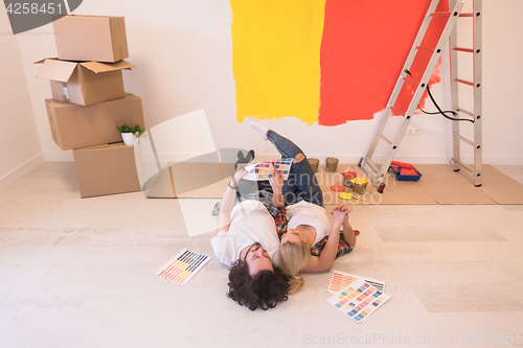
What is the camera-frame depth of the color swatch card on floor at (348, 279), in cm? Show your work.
Edge pixels: (330, 280), (383, 292)
True span parallel to the image plane ~ 26.8 cm
Apparent span = sqrt((383 - 330)**2 + (292 - 280)**2) = 54 px
Focal length ~ 360 px
Distance = focal length * true span / apparent span = 360 * 26.8 / 54 = 178.7 cm
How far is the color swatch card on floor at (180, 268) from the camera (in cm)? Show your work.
Edge pixels: (155, 273), (210, 257)
True span parallel to the image plane ~ 29.7 cm
Apparent span = sqrt((210 - 155)**2 + (273 - 257)**2) = 57 px
Distance = focal length * true span / apparent span = 360 * 29.7 / 57 = 187.6 cm
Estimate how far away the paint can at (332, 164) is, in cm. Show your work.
Edge pixels: (332, 156), (332, 172)
True span parallel to the image plane ~ 12.9 cm
Apparent span = 172 - 156 = 16 px
Distance = focal length * true span / apparent span = 360 * 12.9 / 16 = 290.2 cm
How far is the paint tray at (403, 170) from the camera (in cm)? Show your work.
Edge pixels: (389, 169), (421, 174)
True span parallel to the image plane ~ 26.7 cm
Apparent span = sqrt((421 - 389)**2 + (174 - 169)**2) = 32 px
Distance = focal length * true span / apparent span = 360 * 26.7 / 32 = 300.4 cm
